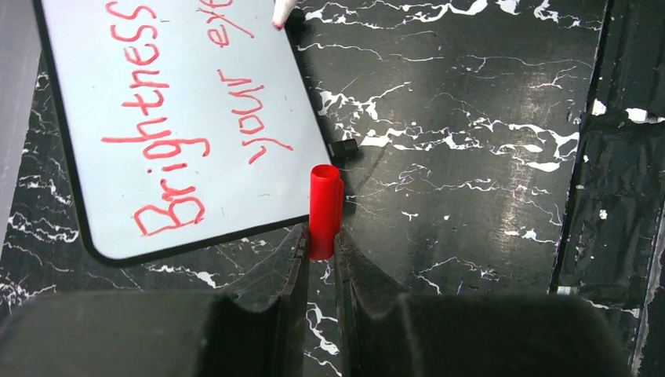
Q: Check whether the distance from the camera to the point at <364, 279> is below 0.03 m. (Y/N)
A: N.
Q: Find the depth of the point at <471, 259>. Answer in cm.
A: 31.7 cm.
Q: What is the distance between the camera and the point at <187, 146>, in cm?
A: 25.3 cm.
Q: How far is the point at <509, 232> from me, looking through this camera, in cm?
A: 30.9 cm.
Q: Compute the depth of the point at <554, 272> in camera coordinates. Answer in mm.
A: 298 mm.
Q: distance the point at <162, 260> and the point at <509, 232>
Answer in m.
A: 0.388 m.
